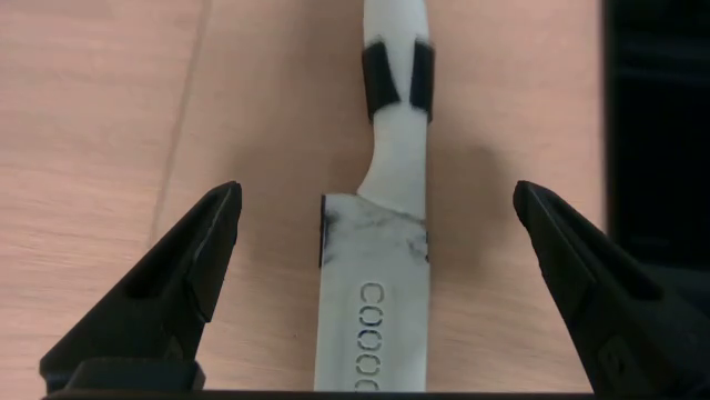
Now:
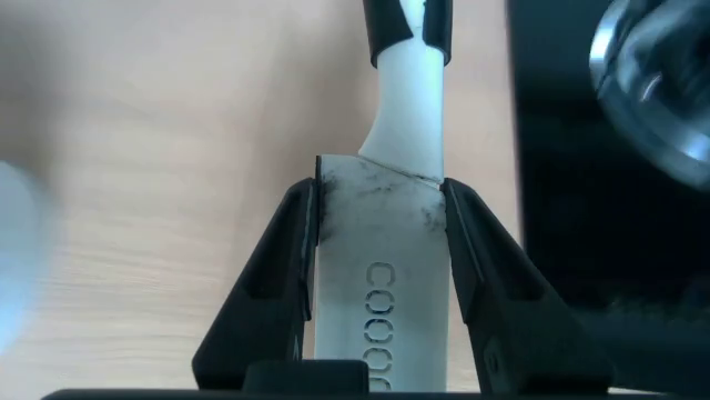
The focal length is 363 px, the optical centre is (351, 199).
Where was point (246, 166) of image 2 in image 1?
[157, 60]
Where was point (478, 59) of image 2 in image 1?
out of view
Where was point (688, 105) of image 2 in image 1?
out of view
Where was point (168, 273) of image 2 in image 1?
[29, 236]
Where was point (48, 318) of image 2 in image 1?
out of view
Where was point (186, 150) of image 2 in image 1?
[60, 35]
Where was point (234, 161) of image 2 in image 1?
[138, 53]
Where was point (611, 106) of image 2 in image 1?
out of view
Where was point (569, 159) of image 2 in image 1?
[690, 46]
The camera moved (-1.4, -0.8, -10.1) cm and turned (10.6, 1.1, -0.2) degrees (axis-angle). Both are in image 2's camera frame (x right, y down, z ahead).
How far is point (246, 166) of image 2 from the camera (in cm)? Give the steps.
Same point in image 1: (157, 60)
Lens distortion: small
Corrected for the turn = (157, 60) rotated by (-10.6, -1.1, 0.2) degrees = (159, 131)
Disparity in x = 159 − 246 = -87 px
Pixels from centre = 159 − 351 = -192 px
Depth = (focal length × move right − pixels from centre × move ahead) / disparity = (363 × (-1.4) − (-192) × (-10.1)) / (-87) = (-508.2 − 1939.2) / (-87) = -2447.4 / (-87) = 28.1 cm
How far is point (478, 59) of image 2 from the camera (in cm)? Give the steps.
Same point in image 1: out of view, so can't triangulate
Estimated depth ≈ 32.7 cm
